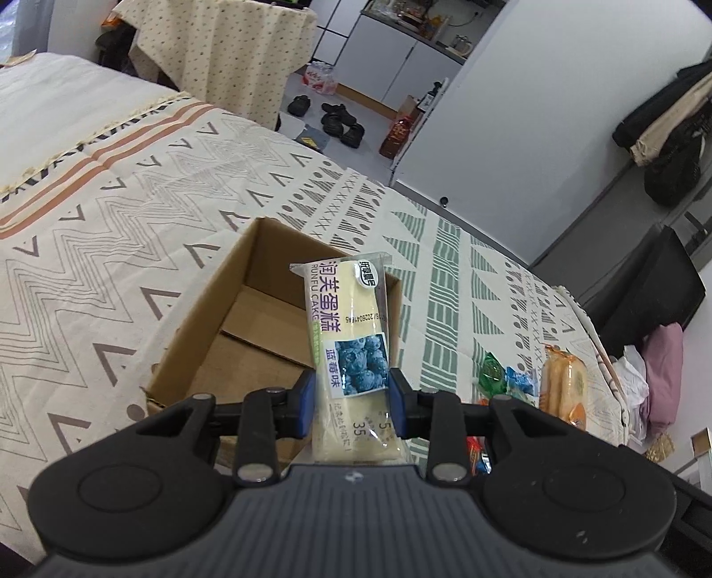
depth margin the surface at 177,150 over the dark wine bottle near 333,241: Dark wine bottle not visible.
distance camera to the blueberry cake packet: 0.141 m.
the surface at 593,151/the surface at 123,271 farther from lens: The surface at 593,151.
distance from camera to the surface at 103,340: 0.240 m.
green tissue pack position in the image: Can't see any green tissue pack.
